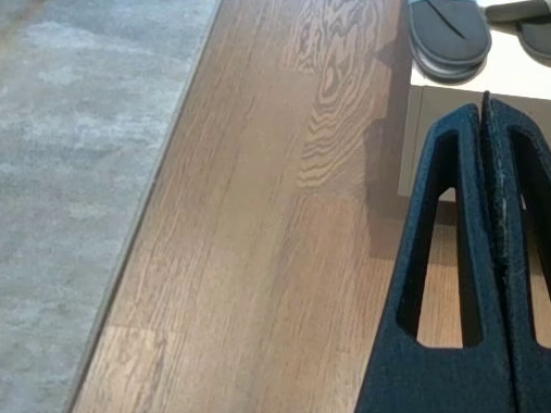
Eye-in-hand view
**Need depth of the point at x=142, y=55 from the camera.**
162.0 centimetres

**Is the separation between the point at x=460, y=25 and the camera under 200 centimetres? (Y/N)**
Y

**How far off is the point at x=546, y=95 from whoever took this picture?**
99.0 centimetres

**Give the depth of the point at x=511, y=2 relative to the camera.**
101.8 centimetres

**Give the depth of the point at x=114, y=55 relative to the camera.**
162.4 centimetres

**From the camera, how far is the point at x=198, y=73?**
158.7 centimetres

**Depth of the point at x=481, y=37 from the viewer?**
100.1 centimetres

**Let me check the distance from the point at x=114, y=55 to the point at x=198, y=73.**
19.2 centimetres

